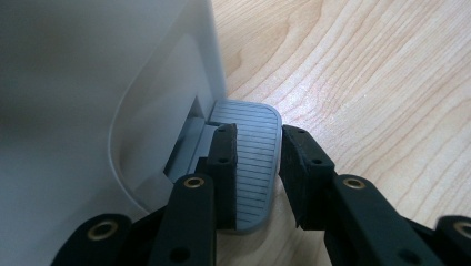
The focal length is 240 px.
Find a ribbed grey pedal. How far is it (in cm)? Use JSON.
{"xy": [256, 118], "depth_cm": 11.6}
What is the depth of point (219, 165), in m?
0.07
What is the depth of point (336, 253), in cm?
6.6
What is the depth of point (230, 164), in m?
0.07
